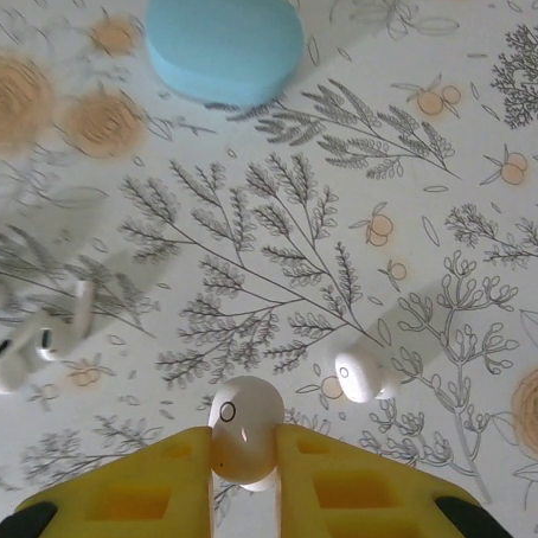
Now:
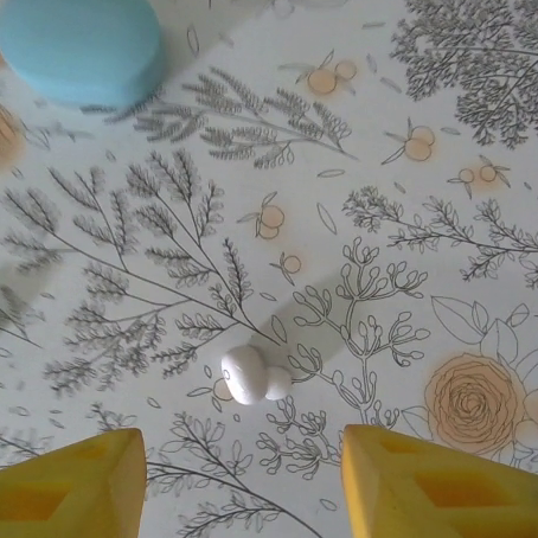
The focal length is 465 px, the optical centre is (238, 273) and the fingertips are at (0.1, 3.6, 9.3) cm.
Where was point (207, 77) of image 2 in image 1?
[326, 87]
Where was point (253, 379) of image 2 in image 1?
[370, 378]
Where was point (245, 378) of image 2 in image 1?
[365, 377]
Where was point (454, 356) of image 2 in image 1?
out of view
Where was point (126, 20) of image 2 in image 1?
[274, 24]
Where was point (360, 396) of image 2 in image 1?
[455, 400]
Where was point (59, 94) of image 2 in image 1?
[195, 88]
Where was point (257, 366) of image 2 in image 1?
[373, 366]
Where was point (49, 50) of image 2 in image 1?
[198, 44]
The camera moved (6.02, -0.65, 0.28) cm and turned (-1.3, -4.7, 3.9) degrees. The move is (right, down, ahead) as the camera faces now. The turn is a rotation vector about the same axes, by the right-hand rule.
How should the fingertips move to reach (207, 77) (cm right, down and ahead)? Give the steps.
Match in image 1: (326, 87)
Lens distortion: small
Corrected for the turn = (326, 87) rotated by (1.3, 4.7, -3.9) degrees = (354, 64)
Parallax in x = 354 - 207 = 147 px
Pixels from centre = 354 - 238 = 116 px
Depth = (focal length * move right - pixels from centre * move ahead) / parallax = (465 * 6.02 - 116 * 0.28) / 147 = (2799.3 - 32.48) / 147 = 2766.82 / 147 = 18.8 cm
Right of the camera = (x - centre x) * depth / focal length = (207 - 238) * 18.8 / 465 = -1.3 cm
Down from the camera = (y - centre y) * depth / focal length = (77 - 273) * 18.8 / 465 = -7.9 cm
From the fingertips = (right, down, depth) - fingertips = (-1.3, -7.9, 18.8) - (0.1, 3.6, 9.3) = (-1.4, -11.5, 9.5) cm
Between the fingers? no
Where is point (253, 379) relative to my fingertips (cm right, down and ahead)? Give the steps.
Match in image 1: (370, 378)
Lens distortion: small
Corrected for the turn = (370, 378) rotated by (1.3, 4.7, -3.9) degrees = (418, 359)
Parallax in x = 418 - 253 = 165 px
Pixels from centre = 418 - 238 = 180 px
Depth = (focal length * move right - pixels from centre * move ahead) / parallax = (465 * 6.02 - 180 * 0.28) / 165 = (2799.3 - 50.4) / 165 = 2748.9 / 165 = 16.7 cm
Right of the camera = (x - centre x) * depth / focal length = (253 - 238) * 16.7 / 465 = 0.5 cm
Down from the camera = (y - centre y) * depth / focal length = (379 - 273) * 16.7 / 465 = 3.8 cm
From the fingertips = (right, down, depth) - fingertips = (0.5, 3.8, 16.7) - (0.1, 3.6, 9.3) = (0.4, 0.2, 7.4) cm
Between the fingers? no
